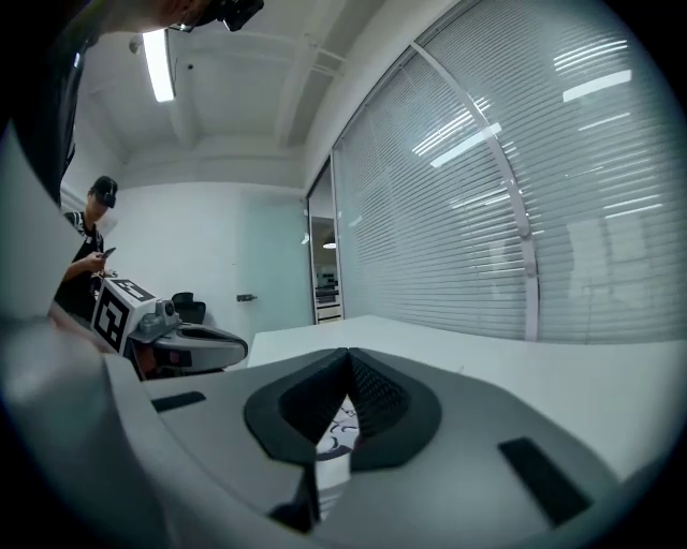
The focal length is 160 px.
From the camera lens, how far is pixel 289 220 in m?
1.90

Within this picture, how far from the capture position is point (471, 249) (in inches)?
17.01

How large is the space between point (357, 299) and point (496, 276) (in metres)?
0.75

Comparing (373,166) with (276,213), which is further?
(276,213)

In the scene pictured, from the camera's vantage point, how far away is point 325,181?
1709 millimetres

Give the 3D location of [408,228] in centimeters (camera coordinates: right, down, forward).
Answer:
(26.1, -17.4, 65.7)

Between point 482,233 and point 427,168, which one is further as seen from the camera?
point 427,168

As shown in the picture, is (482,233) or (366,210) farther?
(366,210)

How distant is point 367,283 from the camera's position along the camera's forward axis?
0.92 metres

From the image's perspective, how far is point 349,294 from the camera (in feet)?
3.61

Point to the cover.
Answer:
(340, 419)

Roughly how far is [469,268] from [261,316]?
6.034 feet

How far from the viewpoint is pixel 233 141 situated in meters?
1.67

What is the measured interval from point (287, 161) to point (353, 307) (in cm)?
226.3

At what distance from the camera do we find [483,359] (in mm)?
255

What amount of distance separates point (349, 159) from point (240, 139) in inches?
78.55

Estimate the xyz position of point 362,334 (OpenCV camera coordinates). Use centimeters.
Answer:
(5.4, 22.6, 54.9)

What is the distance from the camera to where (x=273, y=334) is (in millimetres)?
580
